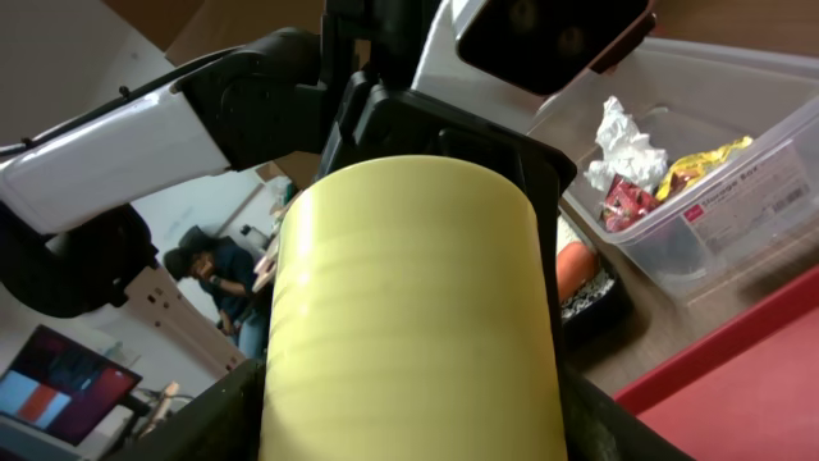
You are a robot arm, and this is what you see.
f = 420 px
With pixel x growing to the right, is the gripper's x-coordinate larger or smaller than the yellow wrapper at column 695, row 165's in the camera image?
Smaller.
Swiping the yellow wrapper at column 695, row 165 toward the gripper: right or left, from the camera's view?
Left.
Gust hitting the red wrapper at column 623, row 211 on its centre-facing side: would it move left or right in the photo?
Right.
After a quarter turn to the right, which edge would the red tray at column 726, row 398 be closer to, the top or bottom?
Bottom.
